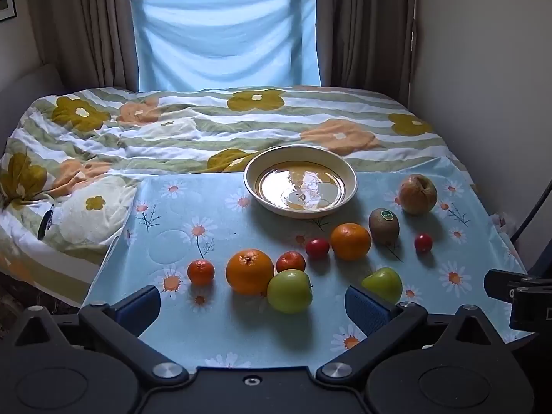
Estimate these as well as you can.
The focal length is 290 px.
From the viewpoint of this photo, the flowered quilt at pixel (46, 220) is 77 cm away.
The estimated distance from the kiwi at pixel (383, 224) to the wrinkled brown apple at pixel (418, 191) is 9 cm.
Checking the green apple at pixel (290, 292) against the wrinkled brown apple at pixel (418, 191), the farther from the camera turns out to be the wrinkled brown apple.
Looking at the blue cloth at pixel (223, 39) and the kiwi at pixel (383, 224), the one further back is the blue cloth.
